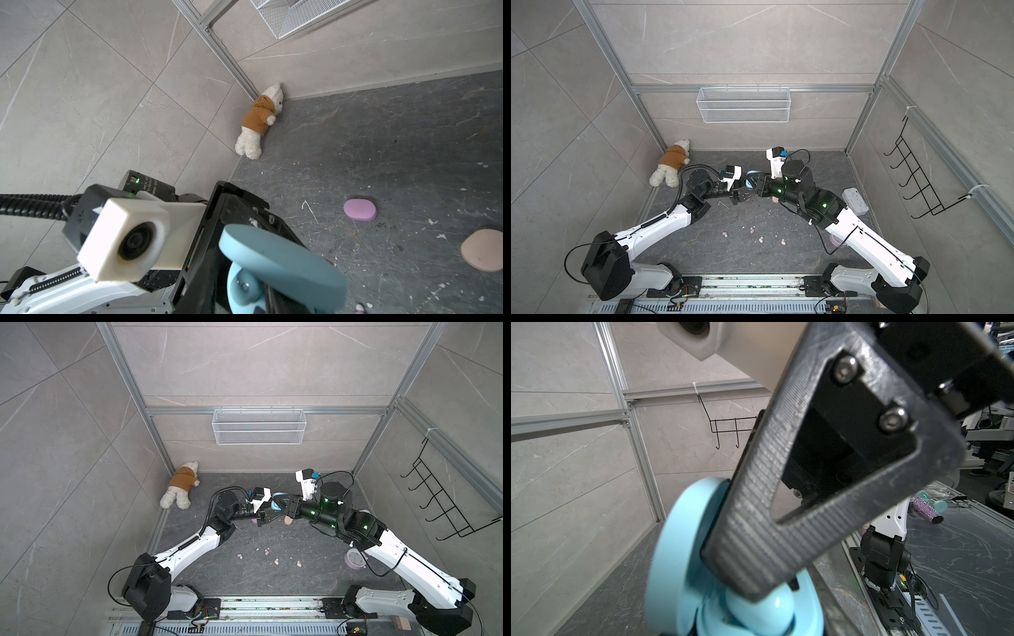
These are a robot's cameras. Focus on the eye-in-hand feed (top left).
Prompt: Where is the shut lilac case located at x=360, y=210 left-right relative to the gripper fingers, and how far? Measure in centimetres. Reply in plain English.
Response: That's 25cm right.

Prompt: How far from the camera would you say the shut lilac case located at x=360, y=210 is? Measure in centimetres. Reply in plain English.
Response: Roughly 38cm from the viewpoint.

